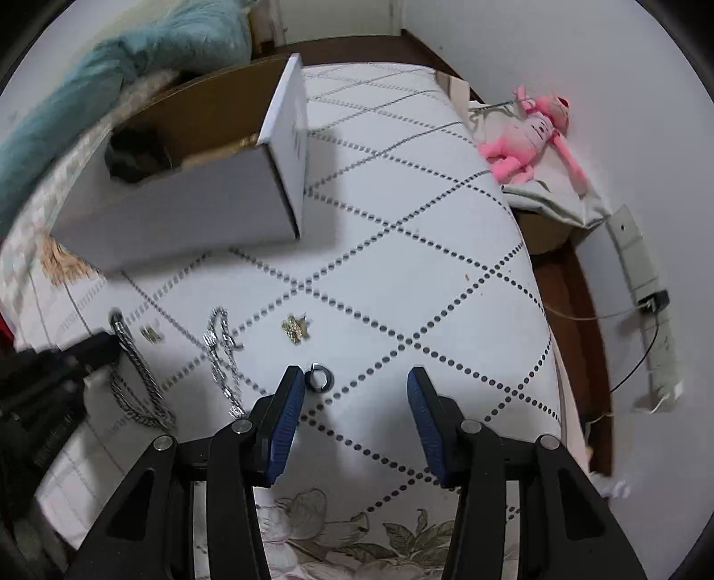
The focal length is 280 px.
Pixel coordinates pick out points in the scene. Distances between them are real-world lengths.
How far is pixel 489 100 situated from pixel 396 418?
3.745 feet

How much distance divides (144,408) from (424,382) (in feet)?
0.52

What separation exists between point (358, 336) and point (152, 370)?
0.415ft

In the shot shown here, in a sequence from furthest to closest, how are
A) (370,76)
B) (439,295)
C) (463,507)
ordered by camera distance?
(370,76)
(439,295)
(463,507)

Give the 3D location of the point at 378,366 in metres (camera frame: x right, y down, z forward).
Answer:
(0.011, 0.030, 0.129)

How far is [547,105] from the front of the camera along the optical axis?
1.331 ft

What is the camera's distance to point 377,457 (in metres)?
0.11

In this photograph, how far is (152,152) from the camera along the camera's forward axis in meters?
0.16

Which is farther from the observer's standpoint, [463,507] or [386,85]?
[386,85]

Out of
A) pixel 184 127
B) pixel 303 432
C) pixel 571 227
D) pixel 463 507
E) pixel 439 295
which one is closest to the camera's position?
pixel 463 507

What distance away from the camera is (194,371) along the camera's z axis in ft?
0.43

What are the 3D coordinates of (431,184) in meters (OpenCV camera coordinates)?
(0.051, -0.079, 0.166)

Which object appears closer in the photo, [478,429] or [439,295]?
[478,429]

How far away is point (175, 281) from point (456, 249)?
6.86 inches

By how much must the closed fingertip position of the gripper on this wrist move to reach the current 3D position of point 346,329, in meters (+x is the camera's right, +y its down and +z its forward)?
(-0.005, -0.023, 0.007)

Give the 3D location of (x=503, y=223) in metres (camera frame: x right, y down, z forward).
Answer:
(0.095, -0.051, 0.154)

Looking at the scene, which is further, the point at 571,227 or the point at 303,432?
the point at 571,227

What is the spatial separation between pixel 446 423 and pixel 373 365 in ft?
0.19

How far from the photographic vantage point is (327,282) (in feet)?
0.47

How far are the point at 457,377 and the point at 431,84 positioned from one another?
29.3 cm

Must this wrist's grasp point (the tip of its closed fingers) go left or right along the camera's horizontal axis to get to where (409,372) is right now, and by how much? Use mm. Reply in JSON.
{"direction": "right", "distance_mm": 23}

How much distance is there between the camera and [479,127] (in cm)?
53.9

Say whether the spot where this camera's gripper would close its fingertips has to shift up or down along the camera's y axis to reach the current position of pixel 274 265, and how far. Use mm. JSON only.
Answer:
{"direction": "up", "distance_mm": 58}

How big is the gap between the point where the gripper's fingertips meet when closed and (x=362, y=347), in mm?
16

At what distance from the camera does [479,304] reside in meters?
0.14

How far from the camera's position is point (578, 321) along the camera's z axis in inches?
21.70

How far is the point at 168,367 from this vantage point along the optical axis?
0.429ft
